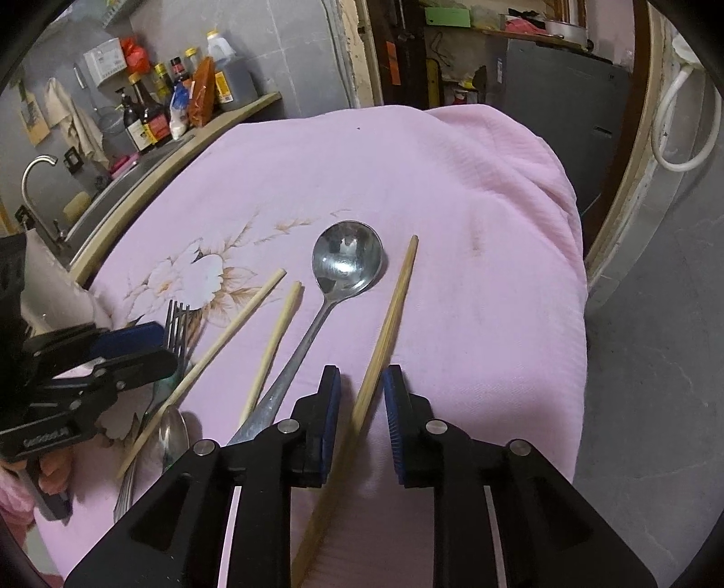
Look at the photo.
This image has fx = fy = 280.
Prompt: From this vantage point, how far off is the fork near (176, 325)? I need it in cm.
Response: 17 cm.

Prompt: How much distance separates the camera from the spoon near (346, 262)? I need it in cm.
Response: 15 cm.

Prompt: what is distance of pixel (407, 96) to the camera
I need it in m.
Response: 1.05 m.

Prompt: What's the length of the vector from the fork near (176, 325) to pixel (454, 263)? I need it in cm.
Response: 19 cm.

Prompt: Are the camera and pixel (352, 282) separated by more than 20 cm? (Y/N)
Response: N.

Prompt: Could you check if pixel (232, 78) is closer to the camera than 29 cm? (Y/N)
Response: N.

